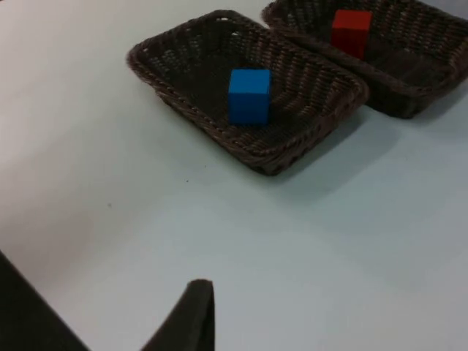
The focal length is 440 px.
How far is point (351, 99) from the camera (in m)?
0.517
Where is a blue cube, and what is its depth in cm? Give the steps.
Position in the image: (249, 87)
Edges: (248, 123), (249, 69)
Size in pixels = sqrt((249 - 248)^2 + (123 - 69)^2) = 54 px
Real size ≈ 6.8 cm
Depth = focal length * real size / size in pixels = 440 * 6.8 / 54 = 55.4 cm
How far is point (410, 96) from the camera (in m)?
0.526
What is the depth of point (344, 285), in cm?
43.4
